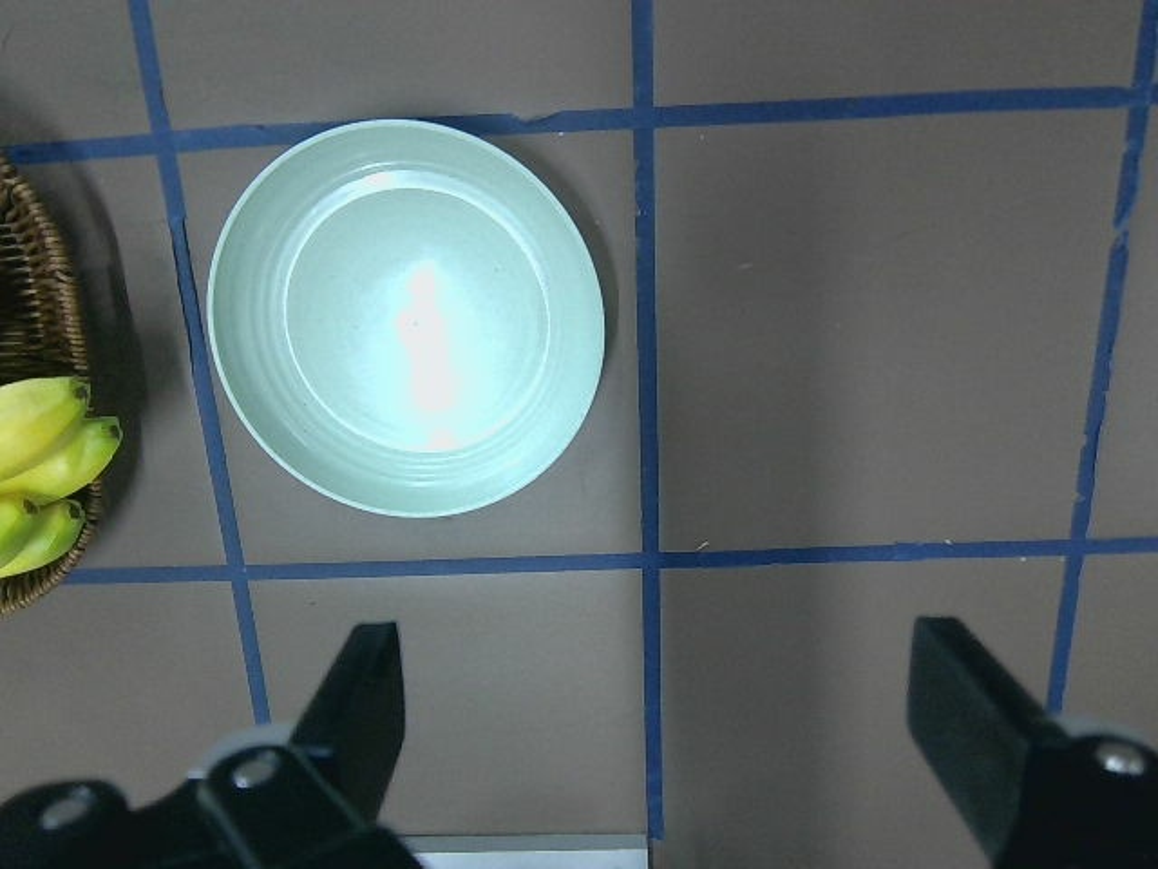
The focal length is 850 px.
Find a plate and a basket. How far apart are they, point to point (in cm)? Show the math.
Plate: pixel (404, 312), depth ≈ 43.5 cm
Basket: pixel (42, 324), depth ≈ 43.5 cm
Offset across the image ≈ 18.7 cm
Depth offset = 43.5 − 43.5 = 0.0 cm
Distance = √(offset across the image² + depth offset²) = √(18.7² + 0.0²) = 18.7 cm
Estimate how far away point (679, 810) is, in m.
0.53
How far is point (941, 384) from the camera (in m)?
0.45
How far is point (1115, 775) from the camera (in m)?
0.10
